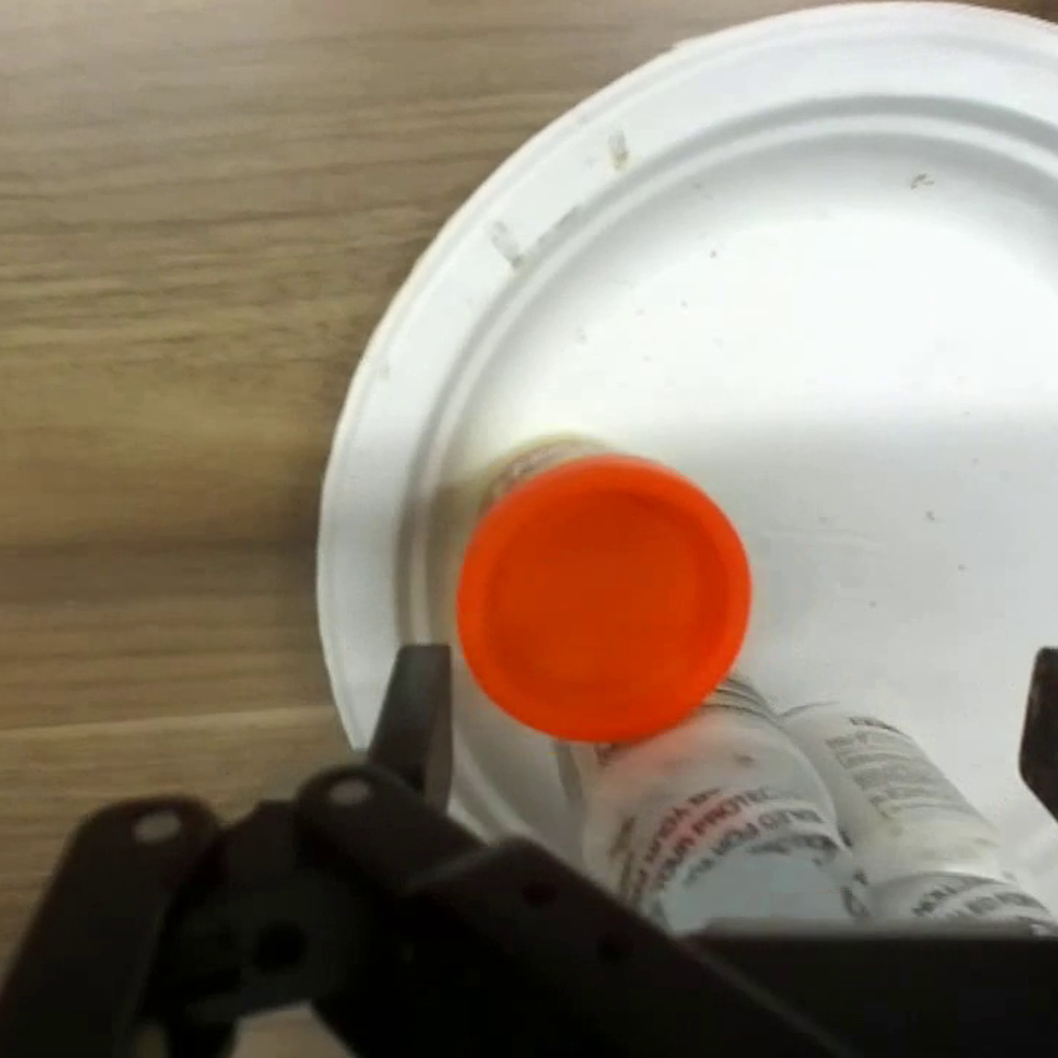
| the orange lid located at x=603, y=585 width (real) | 1.9 inches |
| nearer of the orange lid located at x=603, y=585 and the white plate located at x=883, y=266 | the orange lid |
